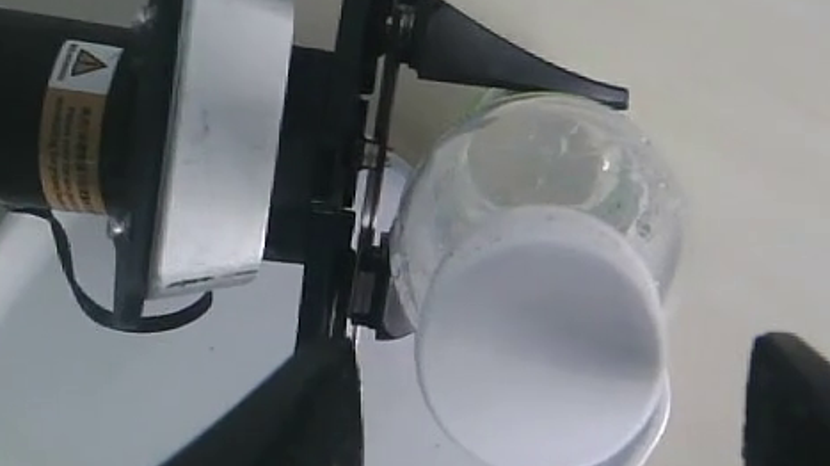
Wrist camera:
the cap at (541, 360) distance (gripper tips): 13 mm
